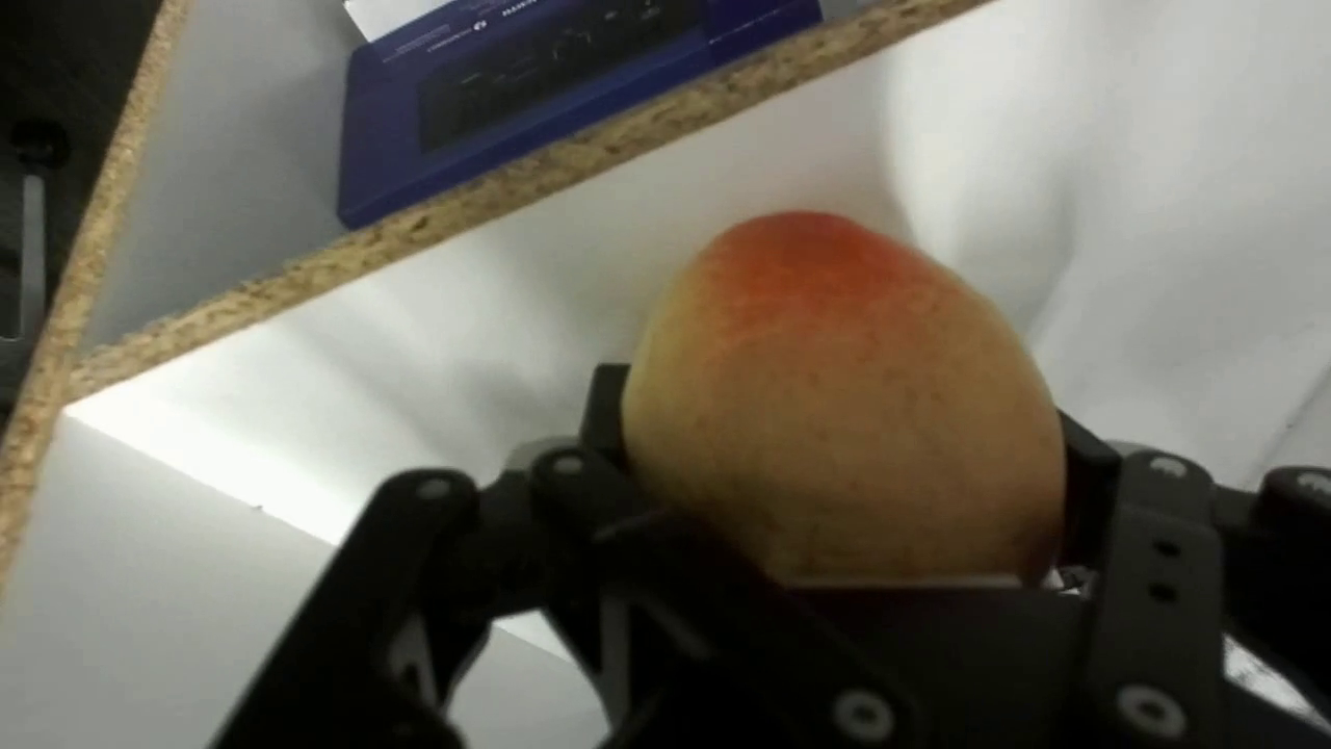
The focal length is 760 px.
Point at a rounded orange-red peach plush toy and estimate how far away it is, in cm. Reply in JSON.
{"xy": [837, 355], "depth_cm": 11.7}
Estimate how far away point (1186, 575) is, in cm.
8.8
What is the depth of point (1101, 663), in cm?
7.2
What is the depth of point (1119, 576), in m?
0.087
